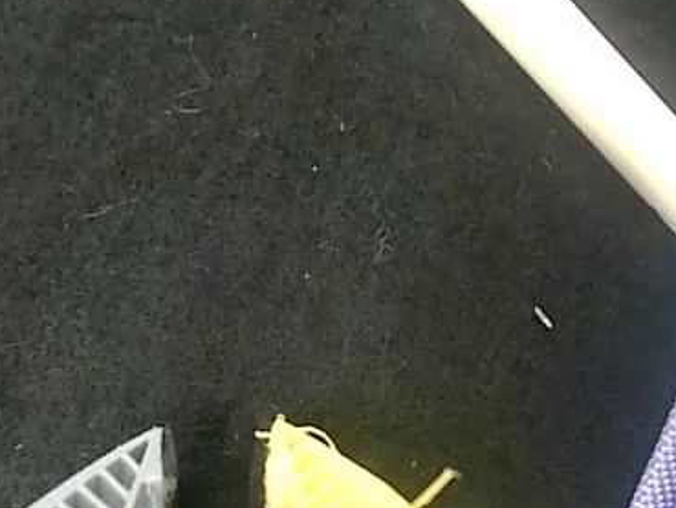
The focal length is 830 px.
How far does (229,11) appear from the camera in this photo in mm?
139

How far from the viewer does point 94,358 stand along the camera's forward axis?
12.7cm

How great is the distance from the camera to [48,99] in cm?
13.1

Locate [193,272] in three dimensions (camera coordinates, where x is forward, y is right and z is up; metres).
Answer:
(0.132, -0.023, -0.003)

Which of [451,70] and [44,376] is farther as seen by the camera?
[451,70]

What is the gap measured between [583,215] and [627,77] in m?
0.023

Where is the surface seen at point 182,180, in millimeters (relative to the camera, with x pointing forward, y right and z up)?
(134, -25, 12)

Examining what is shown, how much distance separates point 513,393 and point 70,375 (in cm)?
7.3

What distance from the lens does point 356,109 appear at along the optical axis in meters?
0.142

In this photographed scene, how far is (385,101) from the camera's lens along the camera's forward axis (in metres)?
0.143

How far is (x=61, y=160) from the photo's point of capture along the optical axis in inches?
5.12

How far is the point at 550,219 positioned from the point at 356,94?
39 millimetres

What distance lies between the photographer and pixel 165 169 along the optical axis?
0.134m

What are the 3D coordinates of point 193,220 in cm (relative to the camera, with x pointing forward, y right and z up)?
(13.4, -2.3, 0.5)

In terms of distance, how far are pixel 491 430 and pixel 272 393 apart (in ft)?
0.123

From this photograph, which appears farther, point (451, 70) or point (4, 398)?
point (451, 70)

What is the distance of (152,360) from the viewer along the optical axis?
129 millimetres

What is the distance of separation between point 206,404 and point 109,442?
1.6 centimetres

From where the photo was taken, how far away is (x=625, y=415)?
0.146 m
